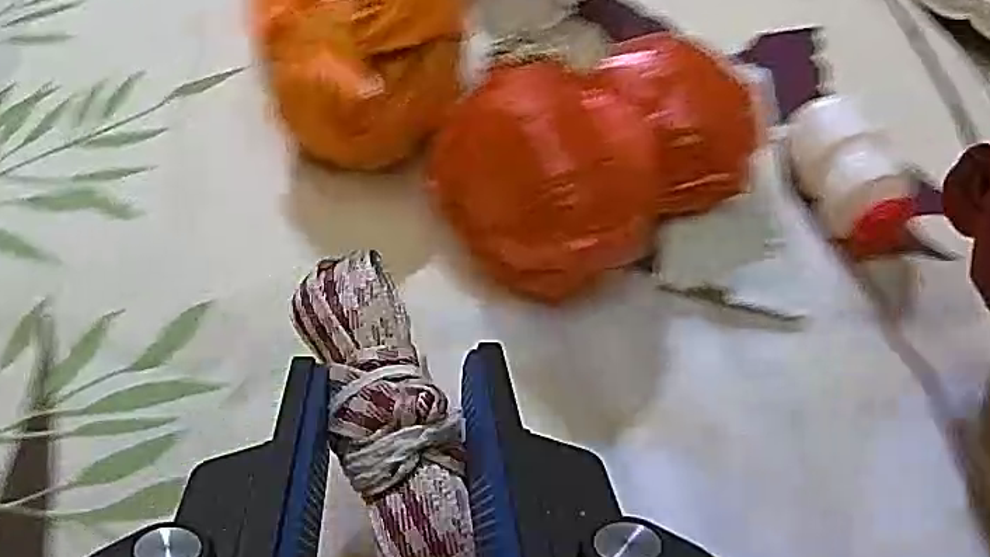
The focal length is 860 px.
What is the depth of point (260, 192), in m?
0.201
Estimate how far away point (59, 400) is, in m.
0.158
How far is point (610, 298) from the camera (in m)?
0.186
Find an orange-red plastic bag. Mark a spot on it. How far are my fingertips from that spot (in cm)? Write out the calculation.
Where the fingertips would meet: pixel (391, 396), depth ≈ 13.1 cm
Orange-red plastic bag: pixel (541, 169), depth ≈ 16.0 cm
Ahead = object depth - fingertip depth = 16.0 - 13.1 = 2.9 cm
Right of the fingertips ≈ 2.8 cm
Down from the fingertips ≈ -3.5 cm
Distance = sqrt(ahead^2 + right^2 + down^2) = sqrt(2.9^2 + 2.8^2 + (-3.5)^2) = 5.3 cm
